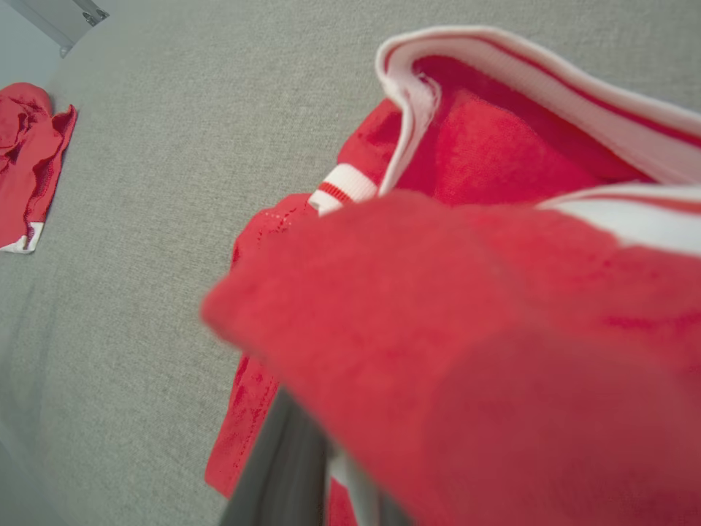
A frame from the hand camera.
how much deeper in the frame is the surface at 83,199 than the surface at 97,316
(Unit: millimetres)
47 mm

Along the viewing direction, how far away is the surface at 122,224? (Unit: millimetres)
231 mm

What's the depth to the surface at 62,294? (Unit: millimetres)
241 mm

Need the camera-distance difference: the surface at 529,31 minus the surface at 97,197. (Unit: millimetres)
-94 mm

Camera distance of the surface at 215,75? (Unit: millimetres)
247 mm

